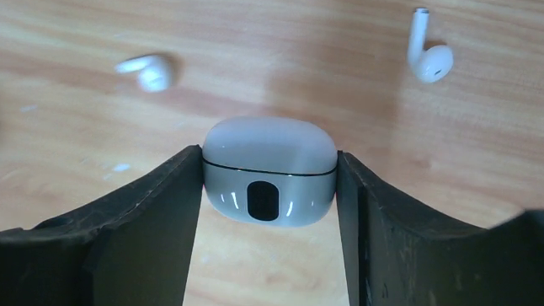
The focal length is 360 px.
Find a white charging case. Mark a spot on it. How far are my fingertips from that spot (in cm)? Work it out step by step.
Where the fingertips would meet: at (269, 157), depth ≈ 14.9 cm
White charging case: at (268, 153), depth ≈ 13.0 cm
Forward = object depth − fingertip depth = 13.0 − 14.9 = -1.9 cm
Right of the fingertips ≈ 0.0 cm
Down from the fingertips ≈ -0.4 cm
Straight-line distance = √(forward² + right² + down²) = √((-1.9)² + 0.0² + (-0.4)²) = 1.9 cm
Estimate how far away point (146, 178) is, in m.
0.108
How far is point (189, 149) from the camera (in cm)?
14.2
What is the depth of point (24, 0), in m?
0.202
